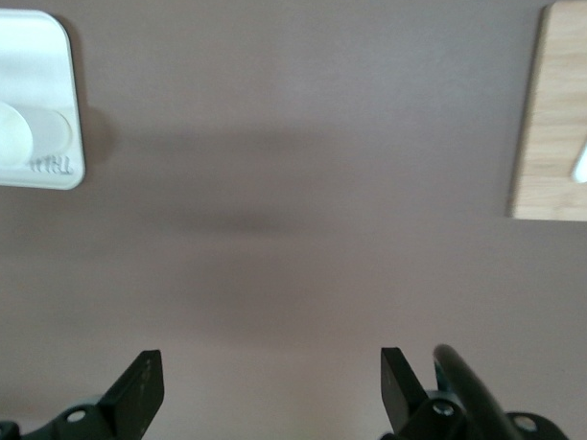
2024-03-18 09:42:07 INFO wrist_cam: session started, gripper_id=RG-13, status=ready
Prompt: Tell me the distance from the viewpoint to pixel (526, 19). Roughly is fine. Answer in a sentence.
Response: It's roughly 40 centimeters from the lens.

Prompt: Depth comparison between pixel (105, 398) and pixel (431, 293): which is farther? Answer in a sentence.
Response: Pixel (431, 293), it's more distant.

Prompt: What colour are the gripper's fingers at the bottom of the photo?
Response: The gripper's fingers are black.

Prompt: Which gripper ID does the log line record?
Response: The log line records the gripper ID RG-13.

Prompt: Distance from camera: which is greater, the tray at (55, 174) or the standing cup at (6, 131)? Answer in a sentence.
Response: The tray is more distant.

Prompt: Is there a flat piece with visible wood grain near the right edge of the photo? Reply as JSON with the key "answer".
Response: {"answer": "yes"}

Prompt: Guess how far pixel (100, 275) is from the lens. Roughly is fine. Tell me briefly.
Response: 56 centimeters.

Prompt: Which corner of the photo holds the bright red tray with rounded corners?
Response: Top left, but it's white, not red.

